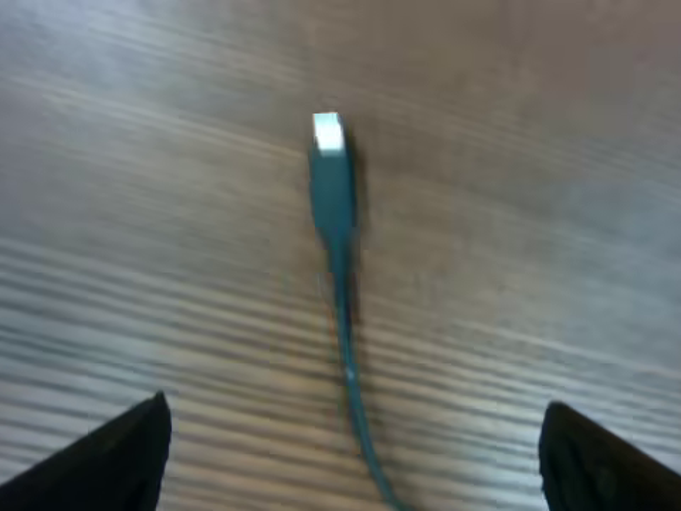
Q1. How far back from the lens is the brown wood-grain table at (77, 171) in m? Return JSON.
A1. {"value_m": 0.134}

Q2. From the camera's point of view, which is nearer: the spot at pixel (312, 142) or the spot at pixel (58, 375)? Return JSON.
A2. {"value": "spot at pixel (312, 142)"}

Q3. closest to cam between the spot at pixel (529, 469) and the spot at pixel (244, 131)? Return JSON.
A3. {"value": "spot at pixel (244, 131)"}

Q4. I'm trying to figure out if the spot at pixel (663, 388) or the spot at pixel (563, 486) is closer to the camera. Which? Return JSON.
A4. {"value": "spot at pixel (563, 486)"}

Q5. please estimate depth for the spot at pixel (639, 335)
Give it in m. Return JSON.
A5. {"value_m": 0.144}

